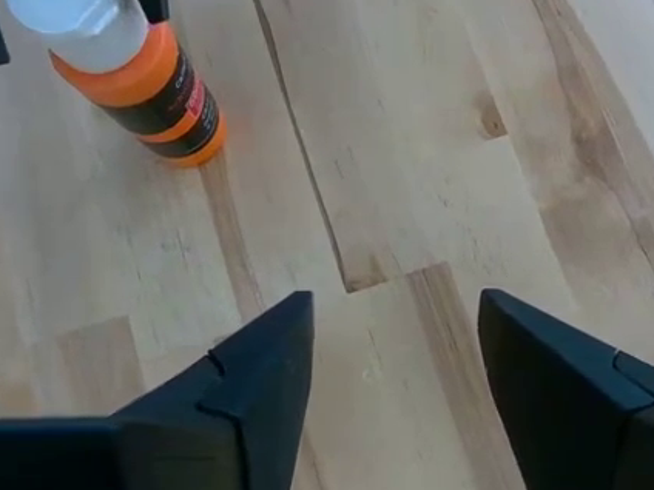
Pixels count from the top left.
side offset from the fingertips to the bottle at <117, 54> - Left by 7.6 centimeters.
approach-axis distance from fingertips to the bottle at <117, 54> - 4.9 centimeters.
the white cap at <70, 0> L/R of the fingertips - Left.
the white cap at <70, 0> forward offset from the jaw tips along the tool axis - 3.6 centimeters.
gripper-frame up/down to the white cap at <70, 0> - Up by 6.5 centimeters.
